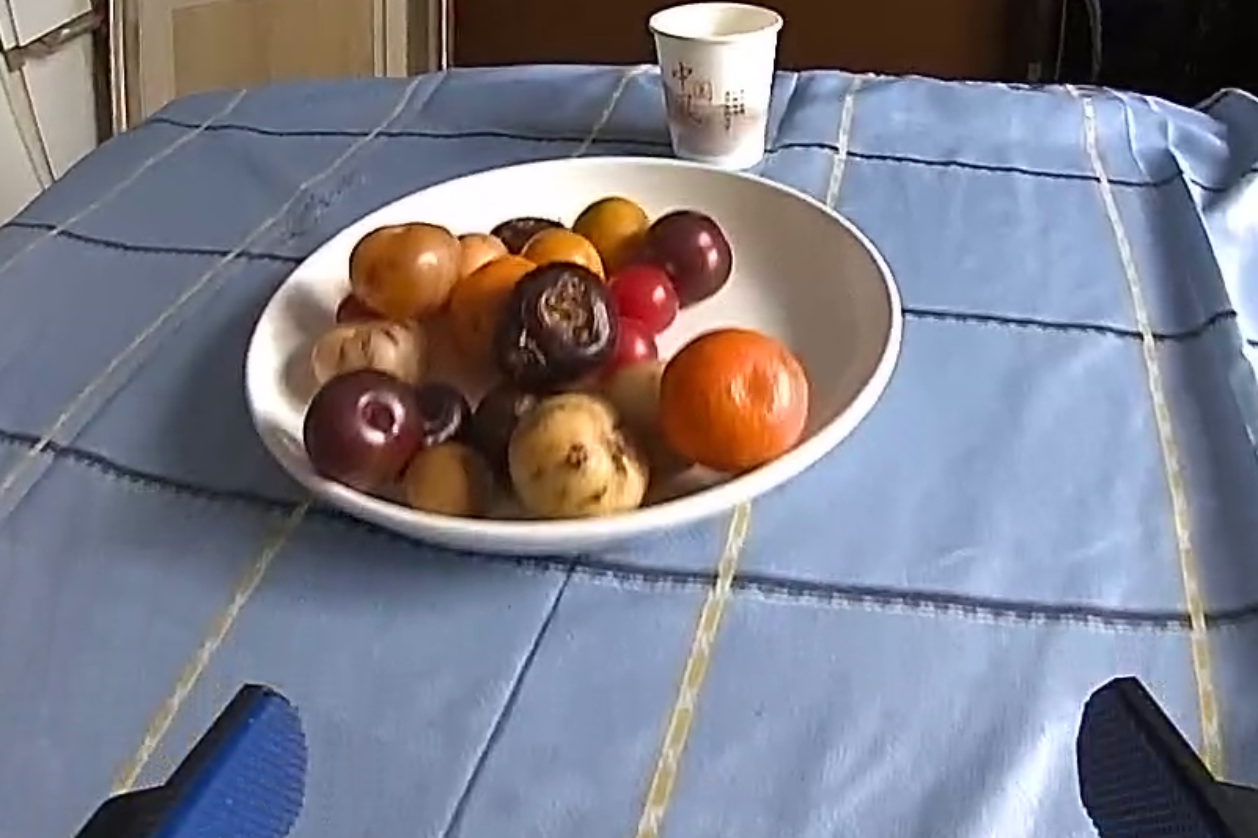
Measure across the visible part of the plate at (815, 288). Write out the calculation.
True size: about 24.9 cm
Opposite edges: (247, 401), (899, 308)
Size in the image = sqrt((899 - 247)^2 + (401 - 308)^2) = 659 px
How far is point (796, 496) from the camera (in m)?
0.34
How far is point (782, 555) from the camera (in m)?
0.32
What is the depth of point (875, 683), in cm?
27.5
